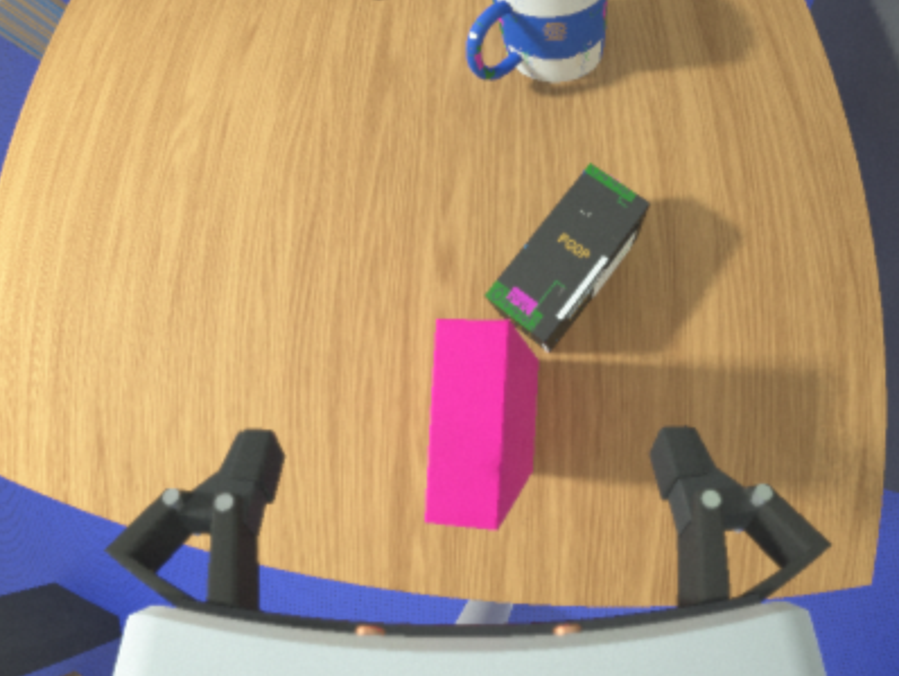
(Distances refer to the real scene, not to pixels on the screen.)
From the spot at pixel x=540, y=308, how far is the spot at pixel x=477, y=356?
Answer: ~0.097 meters
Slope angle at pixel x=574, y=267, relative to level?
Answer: ~0 deg
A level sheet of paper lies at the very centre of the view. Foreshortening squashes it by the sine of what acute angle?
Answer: ~74 deg
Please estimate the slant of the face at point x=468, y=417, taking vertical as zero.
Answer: ~90 deg
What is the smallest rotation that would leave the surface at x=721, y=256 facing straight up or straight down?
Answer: ~0 deg
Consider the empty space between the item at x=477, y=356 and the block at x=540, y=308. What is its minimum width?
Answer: ~0.007 meters
